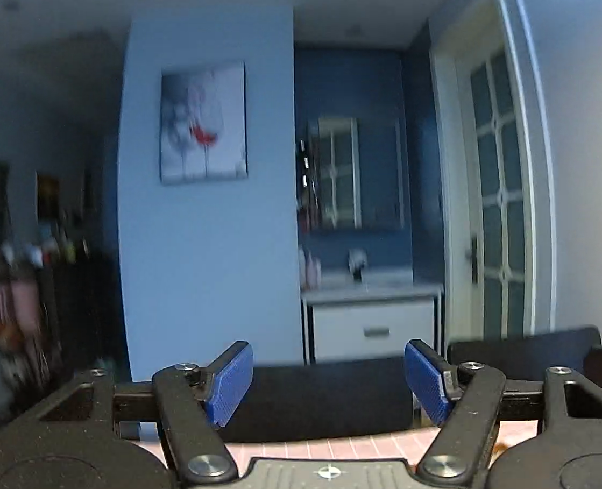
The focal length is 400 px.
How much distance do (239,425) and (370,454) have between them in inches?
9.84

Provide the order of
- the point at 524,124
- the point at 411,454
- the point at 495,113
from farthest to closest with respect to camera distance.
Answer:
the point at 495,113, the point at 524,124, the point at 411,454

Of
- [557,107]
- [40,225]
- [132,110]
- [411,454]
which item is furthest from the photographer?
[40,225]

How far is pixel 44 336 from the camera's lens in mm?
2332

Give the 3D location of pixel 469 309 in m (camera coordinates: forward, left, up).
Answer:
(1.977, -0.888, -0.342)

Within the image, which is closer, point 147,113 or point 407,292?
point 147,113

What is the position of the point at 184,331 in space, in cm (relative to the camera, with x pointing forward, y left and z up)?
(188.9, 57.6, -42.2)

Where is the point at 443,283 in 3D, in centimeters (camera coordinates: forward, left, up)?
(209.4, -77.1, -21.2)

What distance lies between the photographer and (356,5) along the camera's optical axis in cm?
188.0

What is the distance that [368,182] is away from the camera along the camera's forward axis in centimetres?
251.4

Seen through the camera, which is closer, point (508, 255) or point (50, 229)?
point (508, 255)

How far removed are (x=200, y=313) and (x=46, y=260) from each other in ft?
4.79

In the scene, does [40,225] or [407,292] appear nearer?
[407,292]

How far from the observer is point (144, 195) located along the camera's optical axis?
186.2 centimetres

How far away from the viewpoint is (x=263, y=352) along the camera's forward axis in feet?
6.31

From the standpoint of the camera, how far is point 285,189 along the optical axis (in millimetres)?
1921

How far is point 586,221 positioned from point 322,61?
6.481ft

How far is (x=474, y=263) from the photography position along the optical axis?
76.43 inches

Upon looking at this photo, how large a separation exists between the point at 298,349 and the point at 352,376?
1.24 meters

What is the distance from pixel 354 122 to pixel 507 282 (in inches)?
55.05

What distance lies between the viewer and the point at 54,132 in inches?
111.14

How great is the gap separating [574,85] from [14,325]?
10.251 ft

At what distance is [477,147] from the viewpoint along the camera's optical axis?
5.994ft
